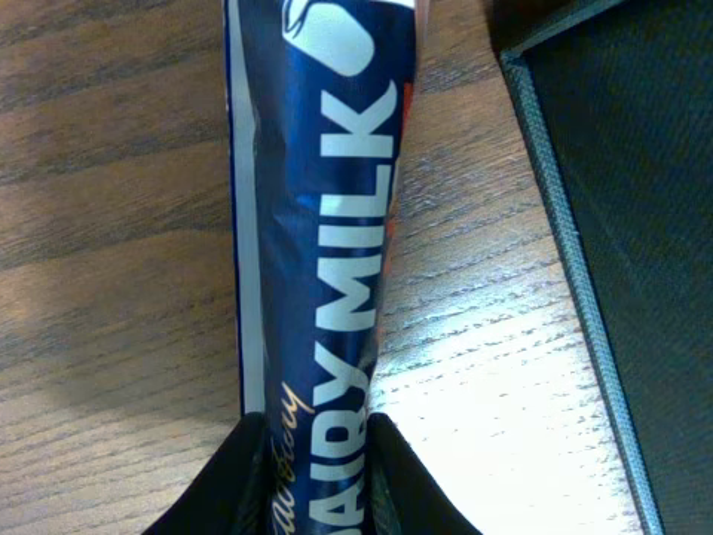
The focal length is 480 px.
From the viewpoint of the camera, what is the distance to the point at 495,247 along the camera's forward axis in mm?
96

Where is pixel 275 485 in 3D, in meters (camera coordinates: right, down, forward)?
(-0.013, 0.036, 0.078)

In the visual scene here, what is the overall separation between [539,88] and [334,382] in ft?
0.205

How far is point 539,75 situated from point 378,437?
68 millimetres

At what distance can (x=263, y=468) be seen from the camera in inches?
3.19

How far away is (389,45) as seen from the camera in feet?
0.185

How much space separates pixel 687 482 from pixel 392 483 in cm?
6.5

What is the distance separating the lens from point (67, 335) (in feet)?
0.309

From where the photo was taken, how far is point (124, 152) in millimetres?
86

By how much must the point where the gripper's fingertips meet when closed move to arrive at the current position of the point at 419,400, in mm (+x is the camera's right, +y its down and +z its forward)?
(23, -6, 8)

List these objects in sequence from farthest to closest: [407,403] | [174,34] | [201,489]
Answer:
[407,403]
[174,34]
[201,489]

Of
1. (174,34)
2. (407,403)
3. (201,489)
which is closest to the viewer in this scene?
(201,489)

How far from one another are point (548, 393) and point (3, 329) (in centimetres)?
11.4

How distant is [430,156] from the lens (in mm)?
91

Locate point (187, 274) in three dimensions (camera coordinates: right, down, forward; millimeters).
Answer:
(-33, 1, 93)

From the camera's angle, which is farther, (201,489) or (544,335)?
(544,335)

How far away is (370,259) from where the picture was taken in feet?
0.213

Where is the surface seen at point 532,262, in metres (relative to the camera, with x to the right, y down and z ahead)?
(0.034, -0.001, 0.097)

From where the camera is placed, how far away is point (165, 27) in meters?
0.082

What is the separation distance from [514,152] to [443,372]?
4.5 cm

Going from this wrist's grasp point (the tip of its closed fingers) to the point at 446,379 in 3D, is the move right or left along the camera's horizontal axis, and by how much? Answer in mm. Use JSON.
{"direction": "right", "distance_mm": 28}

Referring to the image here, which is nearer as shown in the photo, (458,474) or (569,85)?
(569,85)

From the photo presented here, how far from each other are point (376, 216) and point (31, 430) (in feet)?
0.302

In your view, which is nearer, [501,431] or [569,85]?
[569,85]

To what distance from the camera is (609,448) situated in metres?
0.109

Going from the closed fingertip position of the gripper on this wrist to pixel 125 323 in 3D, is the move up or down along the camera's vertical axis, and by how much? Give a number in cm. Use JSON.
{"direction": "up", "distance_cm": 2.2}

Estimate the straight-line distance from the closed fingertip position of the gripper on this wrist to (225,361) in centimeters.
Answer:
2.3
